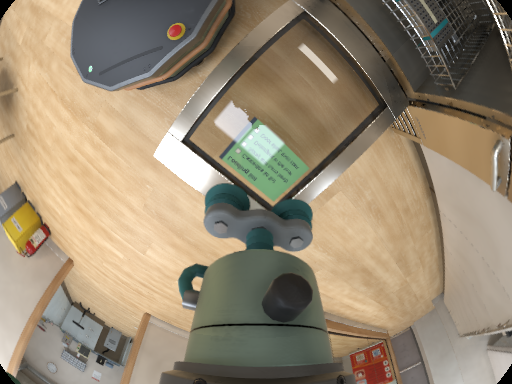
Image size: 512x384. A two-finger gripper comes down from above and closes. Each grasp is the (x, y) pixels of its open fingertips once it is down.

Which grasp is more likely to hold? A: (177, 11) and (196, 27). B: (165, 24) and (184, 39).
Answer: B

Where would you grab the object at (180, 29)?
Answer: [[168, 24], [183, 37]]

